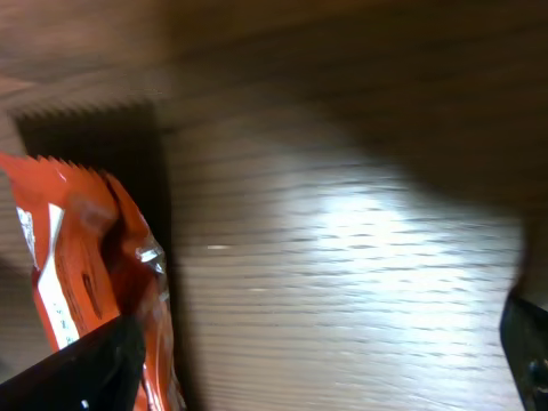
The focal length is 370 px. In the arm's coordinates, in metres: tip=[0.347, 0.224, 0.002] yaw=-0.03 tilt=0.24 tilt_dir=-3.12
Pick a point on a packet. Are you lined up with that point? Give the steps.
Packet: pixel (101, 280)
Spot straight below the gripper: (325, 303)
Offset right in the picture ≈ -0.056 m
Offset up in the picture ≈ 0.011 m
Picture right, in the arm's axes = (cos(yaw), sin(yaw)) = (cos(-0.03), sin(-0.03)) = (1.000, -0.030)
Picture up, in the arm's axes = (-sin(yaw), cos(yaw)) = (0.030, 1.000)
Move = offset right * picture right + offset up * picture up = -0.056 * (1.000, -0.030) + 0.011 * (0.030, 1.000) = (-0.056, 0.013) m
New position = tip + move = (0.347, 0.224) + (-0.056, 0.013) = (0.291, 0.237) m
Length of the move = sqrt((-0.056)^2 + 0.013^2) = 0.057 m
Lined up (within 0.02 m)? 0.057 >= 0.02, so no
